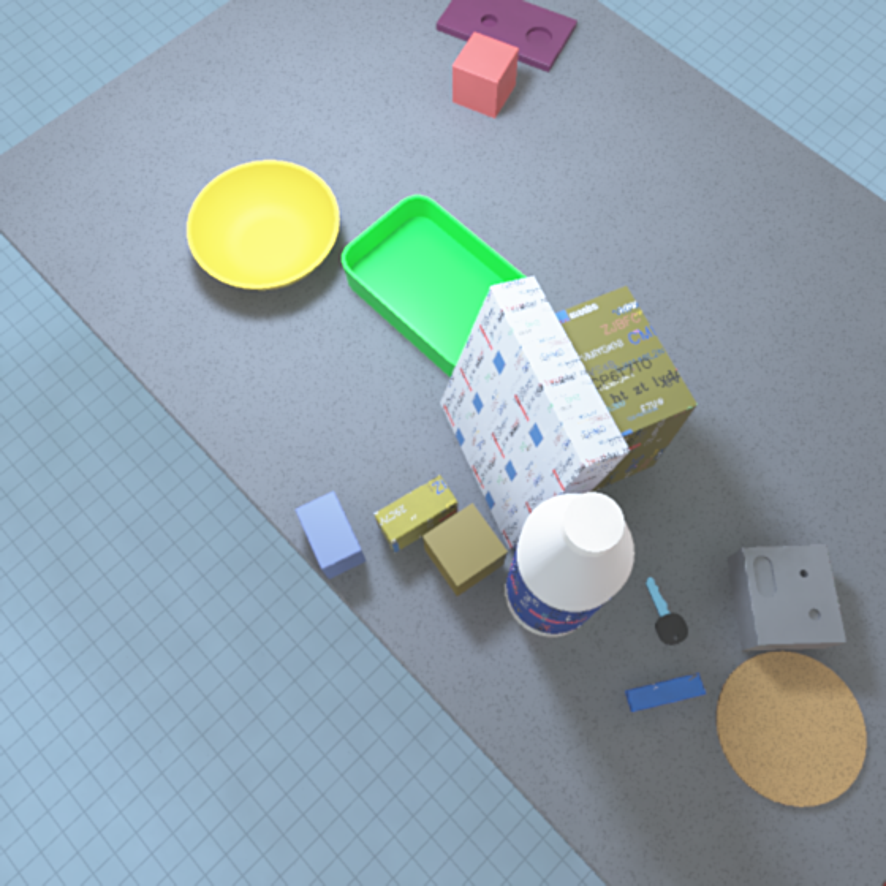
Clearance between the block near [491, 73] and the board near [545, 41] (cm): 2.8
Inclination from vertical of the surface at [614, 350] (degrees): 90
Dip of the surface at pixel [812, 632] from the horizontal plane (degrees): 0
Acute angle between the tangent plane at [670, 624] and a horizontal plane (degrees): 0
